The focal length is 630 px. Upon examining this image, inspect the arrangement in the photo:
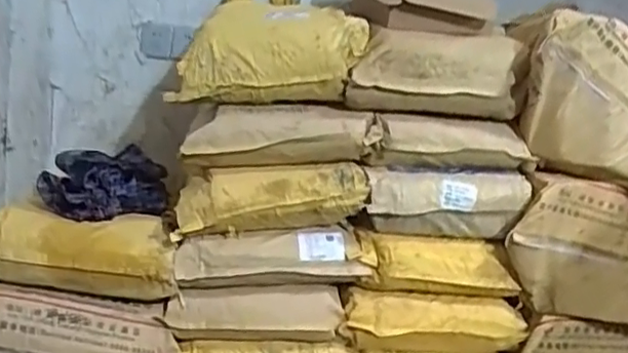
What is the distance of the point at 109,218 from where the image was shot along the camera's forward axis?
1.378 metres

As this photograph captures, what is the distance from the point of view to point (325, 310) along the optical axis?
1435 mm

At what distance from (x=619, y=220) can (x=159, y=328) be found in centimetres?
104.2

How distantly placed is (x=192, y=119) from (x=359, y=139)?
401 mm

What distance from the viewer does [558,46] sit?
128.6 cm

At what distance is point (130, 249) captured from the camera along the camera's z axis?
1318 millimetres

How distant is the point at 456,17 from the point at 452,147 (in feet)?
1.082

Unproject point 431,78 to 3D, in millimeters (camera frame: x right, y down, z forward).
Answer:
(255, -213, 1365)

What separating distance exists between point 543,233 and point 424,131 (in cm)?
33.3

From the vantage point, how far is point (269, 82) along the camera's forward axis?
130.1cm

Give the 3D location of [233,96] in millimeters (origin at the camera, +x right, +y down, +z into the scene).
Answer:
(-172, -170, 1345)

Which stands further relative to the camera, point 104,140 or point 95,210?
point 104,140

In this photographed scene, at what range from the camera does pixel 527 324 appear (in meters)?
1.431

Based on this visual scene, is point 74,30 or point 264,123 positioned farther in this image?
point 74,30

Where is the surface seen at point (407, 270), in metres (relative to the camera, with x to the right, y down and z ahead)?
(0.209, 0.209, 1.401)

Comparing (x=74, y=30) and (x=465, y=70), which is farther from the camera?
(x=74, y=30)

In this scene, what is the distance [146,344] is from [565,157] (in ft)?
3.328

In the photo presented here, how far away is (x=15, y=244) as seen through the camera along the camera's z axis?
4.159ft

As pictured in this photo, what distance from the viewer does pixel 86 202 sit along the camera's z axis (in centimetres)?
132.9

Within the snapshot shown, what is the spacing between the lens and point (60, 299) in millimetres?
1356

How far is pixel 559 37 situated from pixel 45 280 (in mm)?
1178
